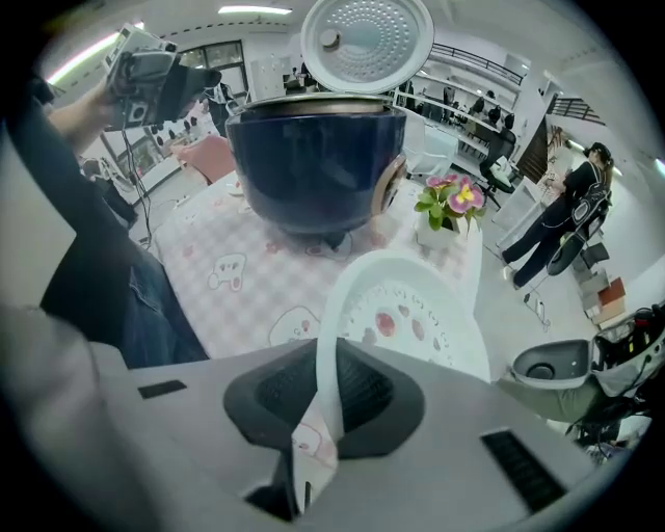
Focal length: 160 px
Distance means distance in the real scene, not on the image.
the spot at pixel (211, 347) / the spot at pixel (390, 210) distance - 462 mm.
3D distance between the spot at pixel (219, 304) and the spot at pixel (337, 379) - 253 mm.
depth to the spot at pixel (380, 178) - 185 mm.
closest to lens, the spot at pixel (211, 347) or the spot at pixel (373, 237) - The spot at pixel (211, 347).
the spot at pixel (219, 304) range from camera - 241 mm.
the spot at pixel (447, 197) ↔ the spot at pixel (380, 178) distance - 115 mm.
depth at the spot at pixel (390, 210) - 359 mm.
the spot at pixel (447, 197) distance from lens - 199 mm.
